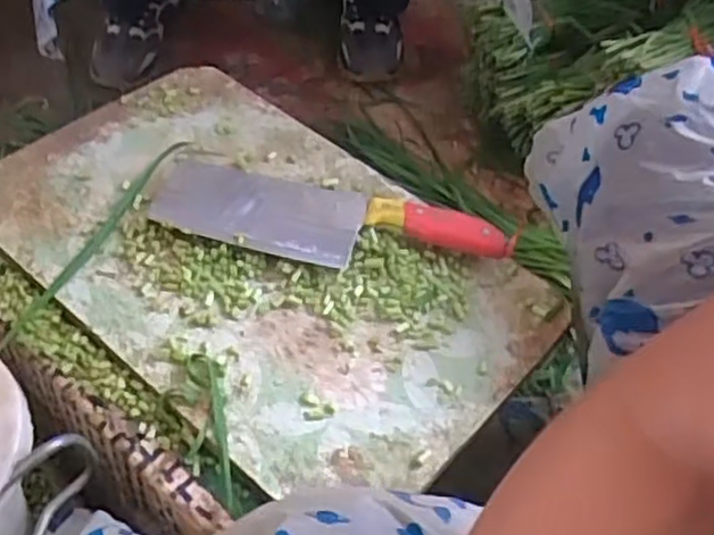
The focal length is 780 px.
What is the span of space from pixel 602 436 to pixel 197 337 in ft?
1.160

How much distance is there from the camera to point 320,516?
14.28 inches

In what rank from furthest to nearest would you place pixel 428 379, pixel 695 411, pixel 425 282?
pixel 425 282
pixel 428 379
pixel 695 411

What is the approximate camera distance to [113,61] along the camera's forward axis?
1.211 m

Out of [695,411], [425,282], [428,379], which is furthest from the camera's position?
[425,282]

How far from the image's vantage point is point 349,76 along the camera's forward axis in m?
1.319

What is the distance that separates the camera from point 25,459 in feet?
1.495

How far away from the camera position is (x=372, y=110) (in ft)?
4.200

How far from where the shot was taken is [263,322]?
0.607 m

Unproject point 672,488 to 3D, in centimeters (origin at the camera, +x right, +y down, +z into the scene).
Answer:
(11.5, 8.1, 29.1)

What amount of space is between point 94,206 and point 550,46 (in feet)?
2.818

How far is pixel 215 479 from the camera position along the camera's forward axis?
53.3cm

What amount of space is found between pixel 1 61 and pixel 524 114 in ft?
2.700

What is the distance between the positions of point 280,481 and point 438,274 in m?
0.226

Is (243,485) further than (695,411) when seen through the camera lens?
Yes

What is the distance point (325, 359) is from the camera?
59.1cm

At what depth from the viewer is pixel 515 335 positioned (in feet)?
2.073

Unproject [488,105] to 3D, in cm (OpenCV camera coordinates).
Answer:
(21.1, -26.2, 127.3)

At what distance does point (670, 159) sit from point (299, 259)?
0.287m

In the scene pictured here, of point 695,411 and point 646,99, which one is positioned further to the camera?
point 646,99

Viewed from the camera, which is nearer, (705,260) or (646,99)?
(705,260)

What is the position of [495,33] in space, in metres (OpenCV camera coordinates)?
(0.217, -0.368, 1.241)

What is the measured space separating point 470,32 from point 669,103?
0.710 metres
